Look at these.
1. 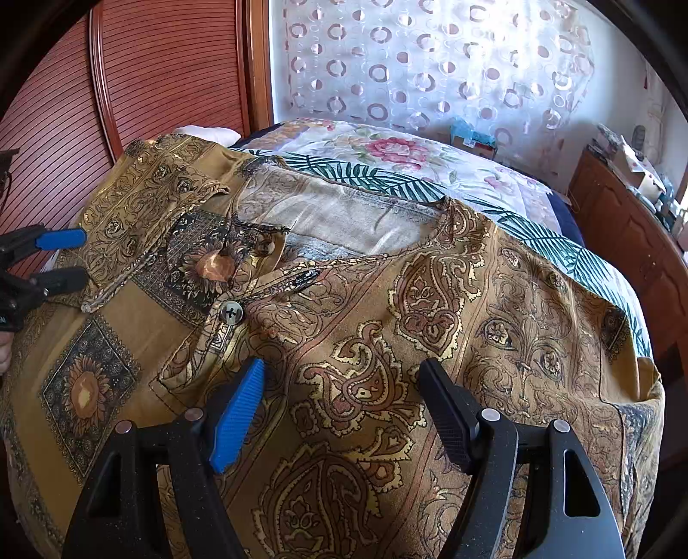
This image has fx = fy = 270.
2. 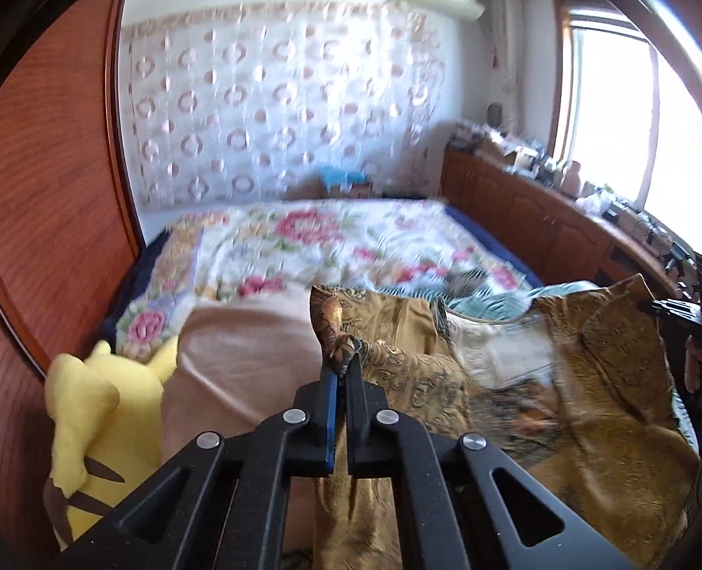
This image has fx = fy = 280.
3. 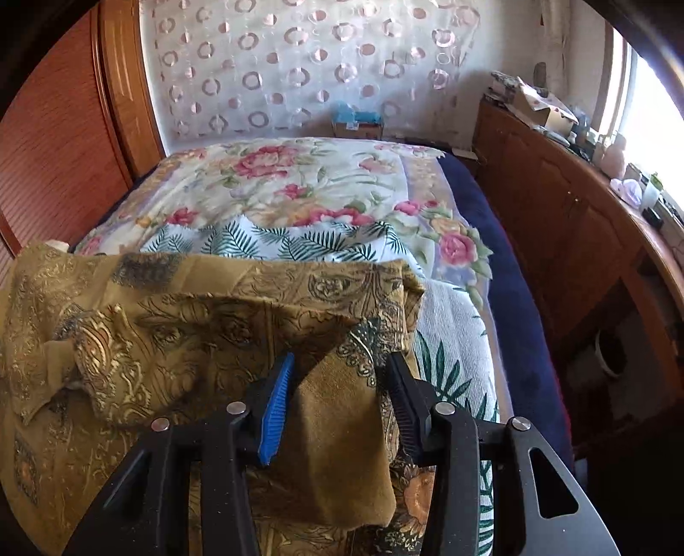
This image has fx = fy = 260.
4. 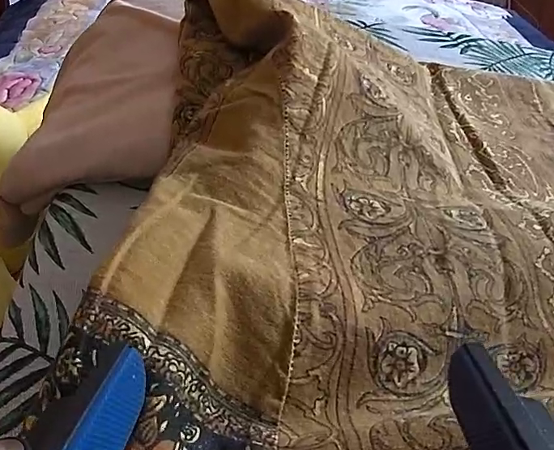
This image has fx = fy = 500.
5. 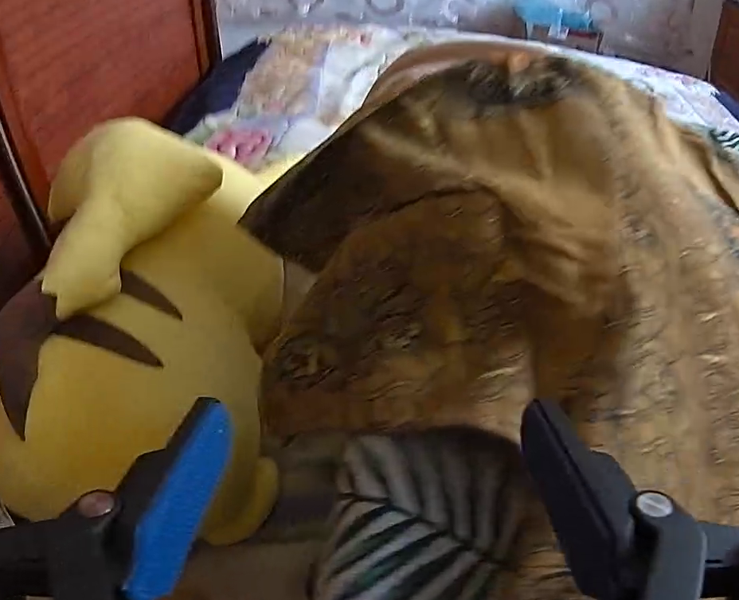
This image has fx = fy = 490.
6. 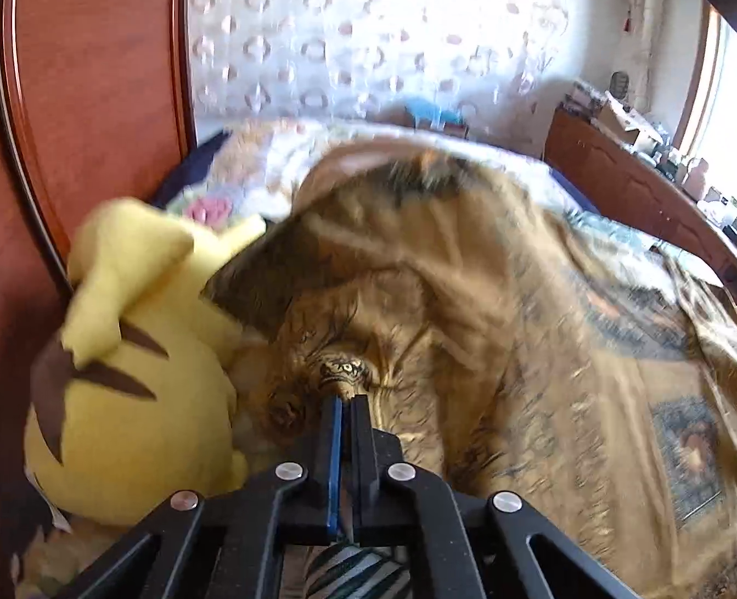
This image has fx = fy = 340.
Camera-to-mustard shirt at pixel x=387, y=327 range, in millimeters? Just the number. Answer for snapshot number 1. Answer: 140
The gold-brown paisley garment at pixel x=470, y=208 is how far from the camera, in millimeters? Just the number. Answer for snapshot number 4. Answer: 202
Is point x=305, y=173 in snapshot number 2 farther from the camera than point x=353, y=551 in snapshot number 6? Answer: yep
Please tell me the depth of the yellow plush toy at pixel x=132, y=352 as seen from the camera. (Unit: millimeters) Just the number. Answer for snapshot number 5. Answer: 279
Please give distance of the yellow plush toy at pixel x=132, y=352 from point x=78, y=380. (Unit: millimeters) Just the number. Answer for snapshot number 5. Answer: 41
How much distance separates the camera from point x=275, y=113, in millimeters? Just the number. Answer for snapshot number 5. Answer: 760
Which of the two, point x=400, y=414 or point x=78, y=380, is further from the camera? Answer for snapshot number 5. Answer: point x=78, y=380
